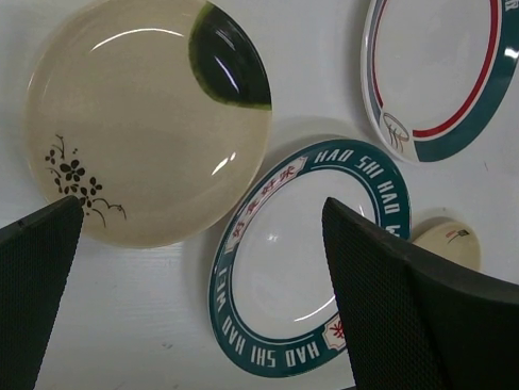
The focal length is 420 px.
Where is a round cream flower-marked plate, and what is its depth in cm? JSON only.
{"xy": [148, 111], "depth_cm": 24.8}
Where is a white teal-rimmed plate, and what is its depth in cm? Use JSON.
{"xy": [446, 19], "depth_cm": 34.8}
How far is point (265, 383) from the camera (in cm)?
36.1
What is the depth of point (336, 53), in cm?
30.8
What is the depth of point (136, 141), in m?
0.249
